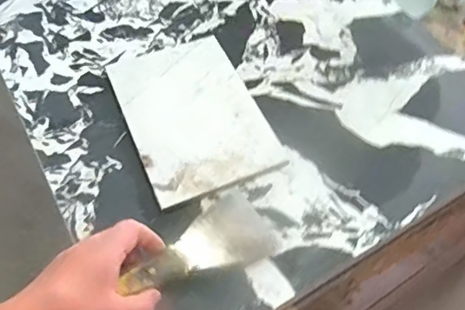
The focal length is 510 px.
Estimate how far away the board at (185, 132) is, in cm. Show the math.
Endpoints: (170, 47), (225, 187)
Real size: about 18.5 cm
Apparent size = sqrt((225 - 170)^2 + (187 - 47)^2) = 150 px
Depth = focal length * real size / apparent size = 510 * 18.5 / 150 = 62.9 cm
